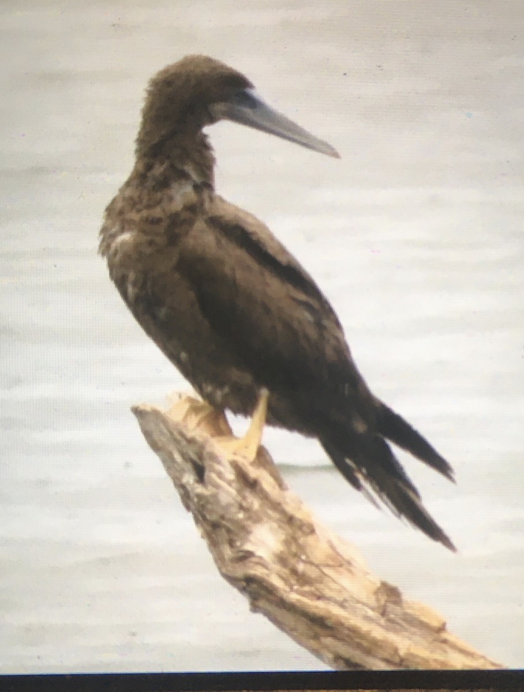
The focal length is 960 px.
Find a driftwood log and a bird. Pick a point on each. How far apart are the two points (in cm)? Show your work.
Driftwood log: at (294, 554), depth ≈ 80.6 cm
Bird: at (244, 293), depth ≈ 80.0 cm
Difference across the image ≈ 22.2 cm
Depth difference = 80.6 - 80.0 = 0.6 cm
Distance = √(difference across the image² + depth difference²) = √(22.2² + 0.6²) = 22.2 cm
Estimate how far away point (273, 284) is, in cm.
81.0
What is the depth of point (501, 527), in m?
0.84
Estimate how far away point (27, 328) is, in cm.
84.5
